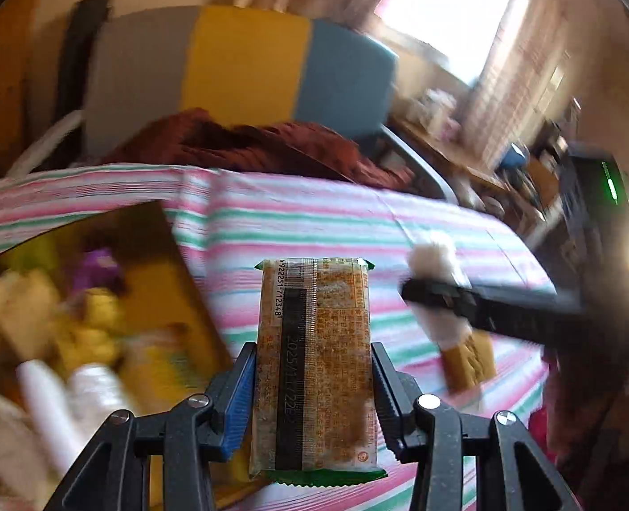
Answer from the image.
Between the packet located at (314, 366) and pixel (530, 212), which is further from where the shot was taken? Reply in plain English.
Comparing how far pixel (530, 212) and the packet located at (314, 366) are from the camera, the farther is pixel (530, 212).
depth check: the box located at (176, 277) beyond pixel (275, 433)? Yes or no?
yes
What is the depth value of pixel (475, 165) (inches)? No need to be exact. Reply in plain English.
Pixel (475, 165) lies at roughly 45 inches from the camera.
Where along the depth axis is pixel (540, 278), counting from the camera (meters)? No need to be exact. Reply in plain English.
Pixel (540, 278) sits 0.56 meters from the camera.
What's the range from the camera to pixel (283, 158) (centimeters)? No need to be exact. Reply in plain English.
In this image, the depth of pixel (283, 158) is roughly 53 centimeters.
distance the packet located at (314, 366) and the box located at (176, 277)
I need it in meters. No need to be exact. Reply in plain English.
The box located at (176, 277) lies at a distance from the packet located at (314, 366) of about 0.21 meters.
